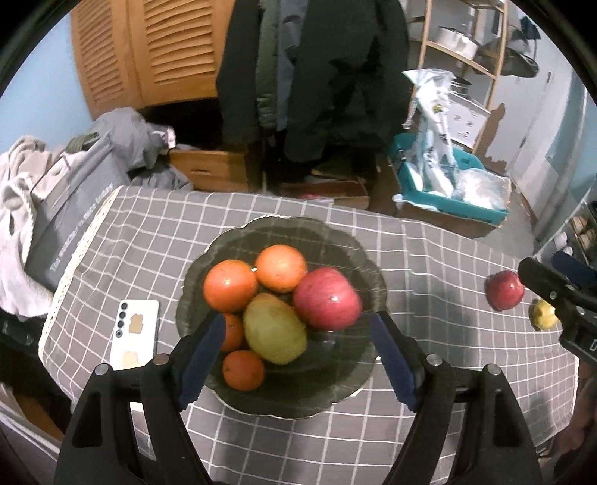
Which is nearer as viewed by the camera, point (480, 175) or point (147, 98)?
point (480, 175)

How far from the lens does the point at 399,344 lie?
0.255ft

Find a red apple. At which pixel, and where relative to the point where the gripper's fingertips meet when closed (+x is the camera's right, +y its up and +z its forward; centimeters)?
(326, 298), offset (3.0, -1.3, 9.8)

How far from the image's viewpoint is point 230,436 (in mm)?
184

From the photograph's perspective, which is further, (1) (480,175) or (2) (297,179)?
(2) (297,179)

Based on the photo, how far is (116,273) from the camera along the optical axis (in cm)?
28.9

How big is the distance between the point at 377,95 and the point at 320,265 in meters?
0.45

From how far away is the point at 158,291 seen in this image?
11.45 inches

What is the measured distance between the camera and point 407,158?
1.801ft

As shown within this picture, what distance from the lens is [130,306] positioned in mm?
262

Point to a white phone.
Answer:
(134, 334)

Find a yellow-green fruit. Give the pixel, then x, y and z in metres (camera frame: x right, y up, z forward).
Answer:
(274, 328), at (-0.022, -0.074, 0.213)

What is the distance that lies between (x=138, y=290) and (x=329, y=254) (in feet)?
0.96

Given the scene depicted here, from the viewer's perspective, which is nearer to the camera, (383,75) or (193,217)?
(193,217)

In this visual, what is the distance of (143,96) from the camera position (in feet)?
1.70

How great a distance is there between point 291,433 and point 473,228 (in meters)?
0.65

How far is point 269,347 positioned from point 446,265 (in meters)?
0.30

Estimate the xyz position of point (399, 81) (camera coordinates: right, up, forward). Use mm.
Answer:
(239, 396, 384)

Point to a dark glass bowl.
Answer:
[335, 238]

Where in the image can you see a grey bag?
(67, 224)

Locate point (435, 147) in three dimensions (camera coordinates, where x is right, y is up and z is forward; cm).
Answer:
(34.4, 25.7, 44.8)

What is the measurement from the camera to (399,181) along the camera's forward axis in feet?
1.67
